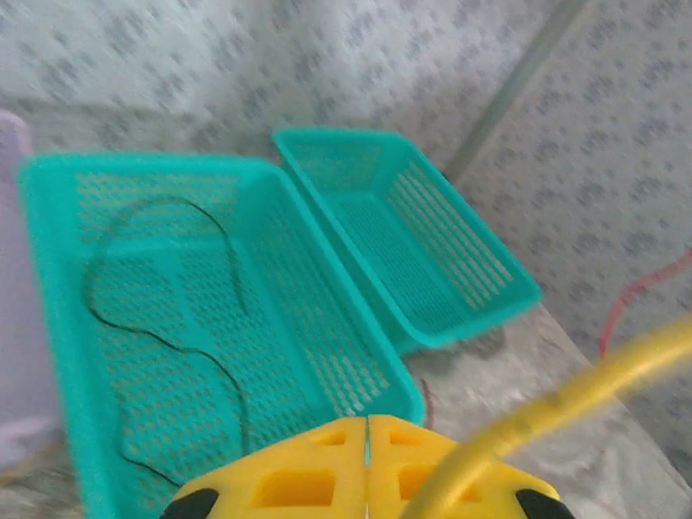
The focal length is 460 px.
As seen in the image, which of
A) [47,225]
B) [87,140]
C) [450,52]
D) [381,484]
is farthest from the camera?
[450,52]

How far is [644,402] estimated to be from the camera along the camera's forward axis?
74.0 cm

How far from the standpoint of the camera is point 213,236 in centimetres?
56.1

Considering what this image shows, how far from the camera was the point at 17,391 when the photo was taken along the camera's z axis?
0.374 meters

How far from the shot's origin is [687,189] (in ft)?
2.198

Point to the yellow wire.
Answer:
[588,385]

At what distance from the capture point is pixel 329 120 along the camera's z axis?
739 mm

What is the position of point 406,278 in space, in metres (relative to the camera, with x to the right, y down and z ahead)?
(0.088, 0.028, 0.675)

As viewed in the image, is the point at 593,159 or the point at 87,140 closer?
the point at 87,140

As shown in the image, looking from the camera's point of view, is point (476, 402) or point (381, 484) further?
point (476, 402)

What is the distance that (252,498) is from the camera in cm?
6.2

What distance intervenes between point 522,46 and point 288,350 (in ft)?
2.248

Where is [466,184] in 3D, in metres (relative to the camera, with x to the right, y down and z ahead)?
(0.258, -0.160, 0.987)

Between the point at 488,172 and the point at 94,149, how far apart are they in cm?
70.4

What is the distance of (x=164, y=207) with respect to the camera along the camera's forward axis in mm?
507

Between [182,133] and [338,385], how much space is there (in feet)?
1.318

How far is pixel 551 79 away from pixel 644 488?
66.7 cm

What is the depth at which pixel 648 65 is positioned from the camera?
0.696m
